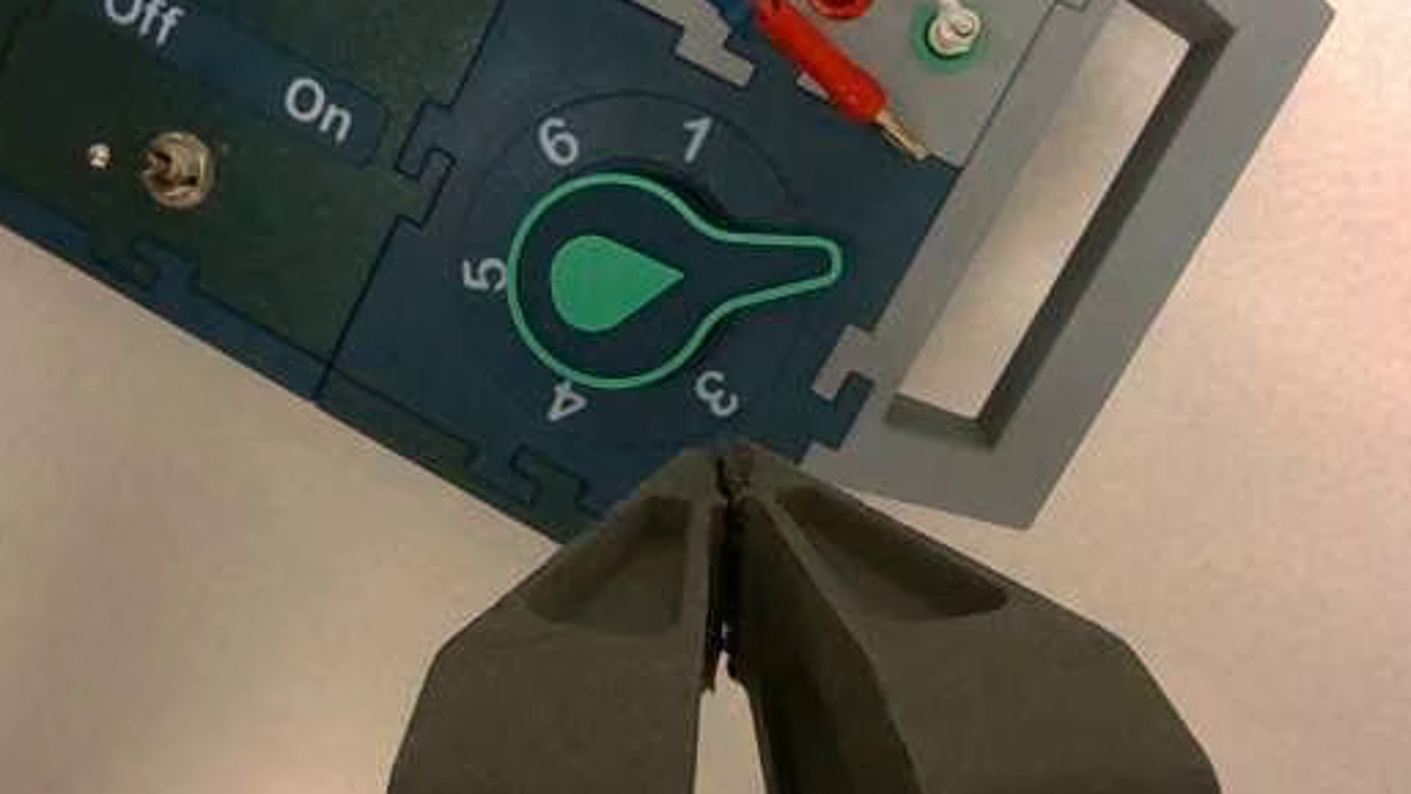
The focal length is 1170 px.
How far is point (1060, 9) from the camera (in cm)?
21.9
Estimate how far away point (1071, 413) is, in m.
0.23
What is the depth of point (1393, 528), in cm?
30.0
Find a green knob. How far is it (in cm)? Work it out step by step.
Pixel: (627, 281)
Endpoints: (632, 387), (694, 208)
Size in pixels = √((694 − 632)² + (387 − 208)²) = 189 px
Real size ≈ 3.6 cm
Distance = focal length × real size / size in pixels = 1170 × 3.6 / 189 = 22.3 cm
